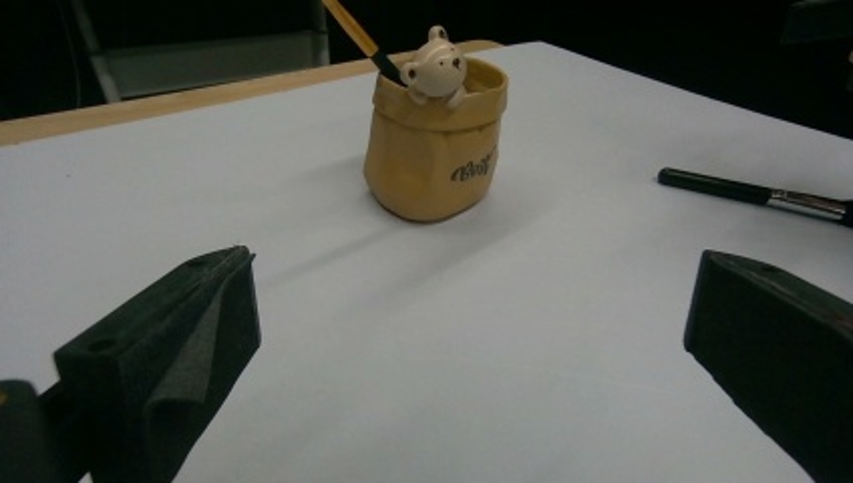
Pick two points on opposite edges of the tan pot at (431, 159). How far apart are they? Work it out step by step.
True span ≈ 7.5 cm
Opposite edges: (371, 130), (496, 146)
Span in pixels = √((496 - 371)² + (146 - 130)²) = 126 px
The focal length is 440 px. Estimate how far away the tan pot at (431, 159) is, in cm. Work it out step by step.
Depth = focal length · true span / span in pixels = 440 · 7.5 / 126 = 26.2 cm
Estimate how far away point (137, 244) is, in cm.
23.2
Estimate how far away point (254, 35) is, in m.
1.56
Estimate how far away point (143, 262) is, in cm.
22.2
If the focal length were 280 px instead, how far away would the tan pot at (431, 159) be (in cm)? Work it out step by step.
Depth = focal length · true span / span in pixels = 280 · 7.5 / 126 = 16.7 cm
